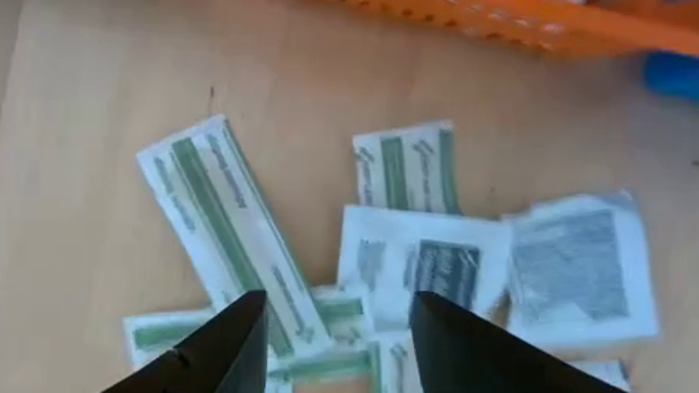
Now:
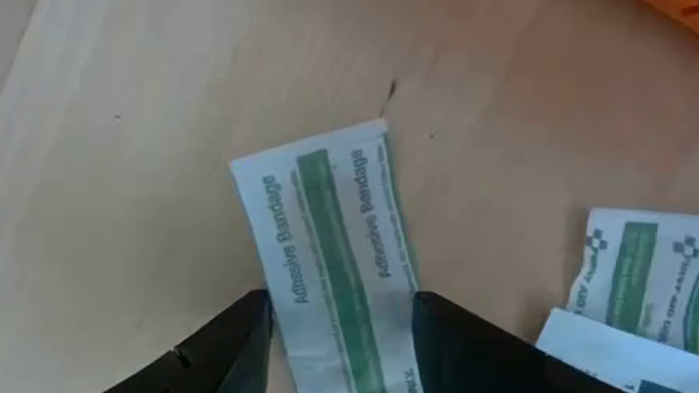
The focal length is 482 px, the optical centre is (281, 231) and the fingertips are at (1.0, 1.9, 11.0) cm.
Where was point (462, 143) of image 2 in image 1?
[266, 114]
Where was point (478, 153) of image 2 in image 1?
[277, 118]
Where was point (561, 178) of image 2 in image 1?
[329, 120]
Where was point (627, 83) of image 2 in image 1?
[353, 55]
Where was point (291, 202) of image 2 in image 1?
[175, 171]
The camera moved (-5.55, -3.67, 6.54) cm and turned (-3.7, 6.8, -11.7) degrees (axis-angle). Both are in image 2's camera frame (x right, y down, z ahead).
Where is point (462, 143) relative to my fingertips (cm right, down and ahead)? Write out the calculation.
In image 1: (266, 114)
Lens distortion: small
Without the rotation = (266, 114) rotated by (3.7, -6.8, 11.7) degrees = (236, 73)
Disparity in x = 236 - 462 = -226 px
Pixels from centre = 236 - 281 = -45 px
Depth = (focal length * move right - pixels from centre * move ahead) / disparity = (482 * (-5.55) - (-45) * 6.54) / (-226) = (-2675.1 - (-294.3)) / (-226) = -2380.8 / (-226) = 10.5 cm
Right of the camera = (x - centre x) * depth / focal length = (462 - 281) * 10.5 / 482 = 3.9 cm
Down from the camera = (y - centre y) * depth / focal length = (143 - 231) * 10.5 / 482 = -1.9 cm
Offset = (right, down, depth) - fingertips = (3.9, -1.9, 10.5) - (1.0, 1.9, 11.0) = (2.9, -3.8, -0.5) cm
Between the fingers? no
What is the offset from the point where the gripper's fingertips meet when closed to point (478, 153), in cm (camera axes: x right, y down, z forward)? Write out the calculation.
In image 1: (277, 118)
Lens distortion: small
Without the rotation = (277, 118) rotated by (3.7, -6.8, 11.7) degrees = (246, 80)
Disparity in x = 246 - 478 = -232 px
Pixels from centre = 246 - 281 = -35 px
Depth = (focal length * move right - pixels from centre * move ahead) / disparity = (482 * (-5.55) - (-35) * 6.54) / (-232) = (-2675.1 - (-228.9)) / (-232) = -2446.2 / (-232) = 10.5 cm
Right of the camera = (x - centre x) * depth / focal length = (478 - 281) * 10.5 / 482 = 4.3 cm
Down from the camera = (y - centre y) * depth / focal length = (153 - 231) * 10.5 / 482 = -1.7 cm
Offset = (right, down, depth) - fingertips = (4.3, -1.7, 10.5) - (1.0, 1.9, 11.0) = (3.3, -3.6, -0.5) cm
Between the fingers? no
